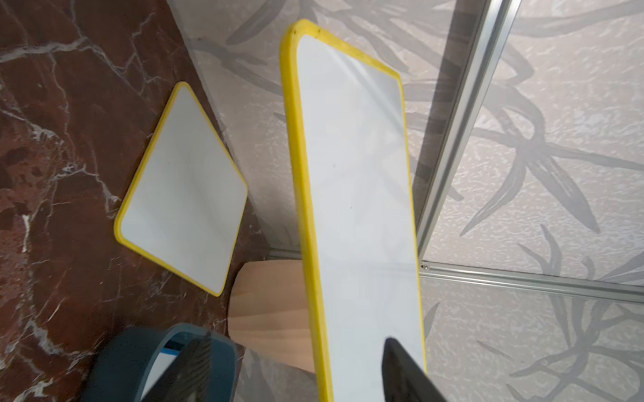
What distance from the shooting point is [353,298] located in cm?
16.6

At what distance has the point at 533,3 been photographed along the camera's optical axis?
1.187 ft

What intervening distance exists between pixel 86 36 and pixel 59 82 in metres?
0.050

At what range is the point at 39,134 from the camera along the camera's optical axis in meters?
0.223

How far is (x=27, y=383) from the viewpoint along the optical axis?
0.239 metres

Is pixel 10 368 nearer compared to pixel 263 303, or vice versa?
pixel 10 368

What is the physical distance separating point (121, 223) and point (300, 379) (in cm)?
61.6

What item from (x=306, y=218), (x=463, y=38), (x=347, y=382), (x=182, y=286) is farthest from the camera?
(x=182, y=286)

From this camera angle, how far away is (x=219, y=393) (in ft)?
1.626

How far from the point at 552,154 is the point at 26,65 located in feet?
2.201

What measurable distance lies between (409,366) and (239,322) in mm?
576

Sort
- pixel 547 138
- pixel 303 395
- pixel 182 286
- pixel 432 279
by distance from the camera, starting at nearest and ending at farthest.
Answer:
1. pixel 182 286
2. pixel 547 138
3. pixel 303 395
4. pixel 432 279

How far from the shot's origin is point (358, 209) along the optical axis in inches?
6.78

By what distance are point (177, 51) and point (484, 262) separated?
0.810 metres

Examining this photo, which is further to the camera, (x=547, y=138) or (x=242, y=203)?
(x=242, y=203)

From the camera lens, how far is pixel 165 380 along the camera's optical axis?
75 millimetres

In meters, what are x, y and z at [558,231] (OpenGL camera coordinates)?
(0.476, -0.054, -0.692)

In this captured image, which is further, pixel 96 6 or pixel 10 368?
pixel 96 6

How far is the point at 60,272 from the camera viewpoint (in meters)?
0.255

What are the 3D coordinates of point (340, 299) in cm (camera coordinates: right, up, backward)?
(0.8, -4.3, -15.4)

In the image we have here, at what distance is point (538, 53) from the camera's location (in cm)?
40.7

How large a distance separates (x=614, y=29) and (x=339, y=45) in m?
0.403

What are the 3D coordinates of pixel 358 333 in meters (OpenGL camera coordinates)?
(0.017, -0.063, -0.169)
